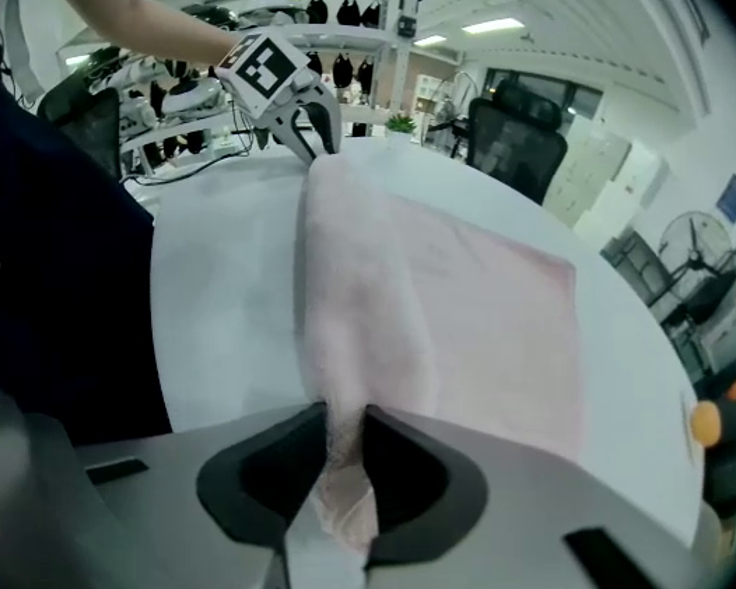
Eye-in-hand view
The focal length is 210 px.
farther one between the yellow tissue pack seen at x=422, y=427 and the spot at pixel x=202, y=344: not in the image
